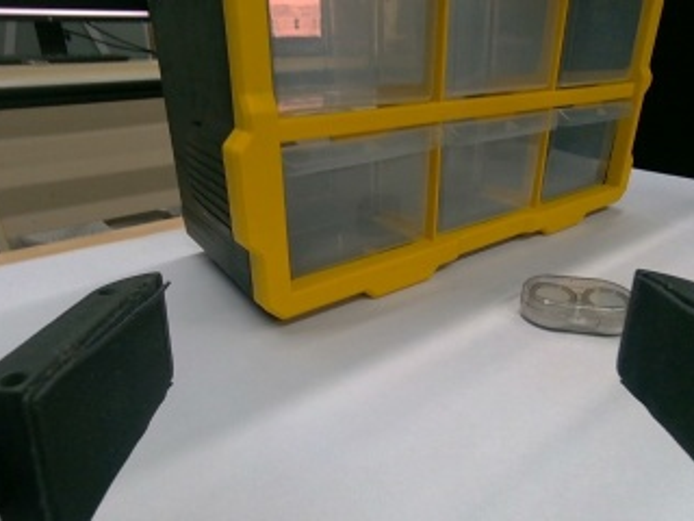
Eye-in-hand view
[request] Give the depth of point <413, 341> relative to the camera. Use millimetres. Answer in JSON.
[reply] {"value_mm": 269}
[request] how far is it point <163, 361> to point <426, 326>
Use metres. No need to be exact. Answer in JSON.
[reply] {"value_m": 0.21}
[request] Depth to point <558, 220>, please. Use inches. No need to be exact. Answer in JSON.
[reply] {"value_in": 16}
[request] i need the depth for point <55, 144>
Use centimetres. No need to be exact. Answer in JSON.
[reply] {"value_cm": 120}
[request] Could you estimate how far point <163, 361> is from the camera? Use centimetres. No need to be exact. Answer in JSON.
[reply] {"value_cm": 9}
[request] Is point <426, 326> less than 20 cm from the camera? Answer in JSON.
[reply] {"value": false}
